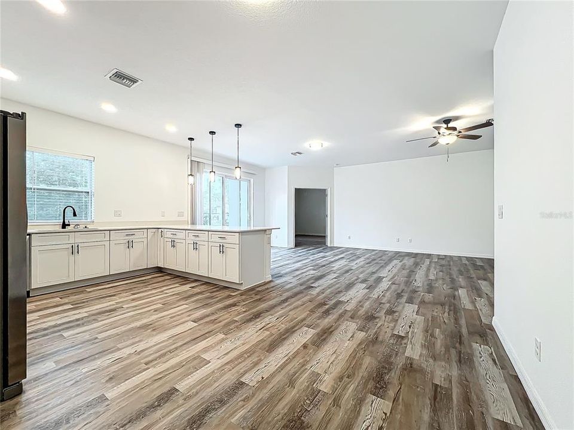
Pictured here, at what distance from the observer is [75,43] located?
248cm

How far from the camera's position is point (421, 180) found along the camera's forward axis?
745 centimetres

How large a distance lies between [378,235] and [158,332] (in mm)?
7204

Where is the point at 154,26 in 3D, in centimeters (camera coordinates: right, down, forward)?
(-120, -171, 224)

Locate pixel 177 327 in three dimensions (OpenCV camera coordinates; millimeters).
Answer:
(-1126, 1156, 2543)

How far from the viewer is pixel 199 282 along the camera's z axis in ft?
14.0

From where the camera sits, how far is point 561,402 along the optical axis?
47.7 inches

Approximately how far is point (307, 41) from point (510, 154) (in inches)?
82.3

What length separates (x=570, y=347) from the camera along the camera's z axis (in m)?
1.16

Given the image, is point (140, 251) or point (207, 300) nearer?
point (207, 300)

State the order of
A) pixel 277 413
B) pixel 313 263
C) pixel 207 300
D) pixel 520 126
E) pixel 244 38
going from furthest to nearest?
1. pixel 313 263
2. pixel 207 300
3. pixel 244 38
4. pixel 520 126
5. pixel 277 413

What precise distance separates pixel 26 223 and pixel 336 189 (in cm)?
824

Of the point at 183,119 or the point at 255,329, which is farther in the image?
the point at 183,119

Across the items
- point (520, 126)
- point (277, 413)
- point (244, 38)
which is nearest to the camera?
point (277, 413)

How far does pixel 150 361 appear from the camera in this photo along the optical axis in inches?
77.4

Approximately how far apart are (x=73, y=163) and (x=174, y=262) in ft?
8.17

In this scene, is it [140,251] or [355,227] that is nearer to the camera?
[140,251]

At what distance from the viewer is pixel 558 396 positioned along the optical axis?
1.24 m

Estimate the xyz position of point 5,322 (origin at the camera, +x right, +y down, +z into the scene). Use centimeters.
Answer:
(-173, 66, 153)

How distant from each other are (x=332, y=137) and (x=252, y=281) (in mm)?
3546

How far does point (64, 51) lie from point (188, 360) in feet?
10.9

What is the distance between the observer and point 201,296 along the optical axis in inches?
139

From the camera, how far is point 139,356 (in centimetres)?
203
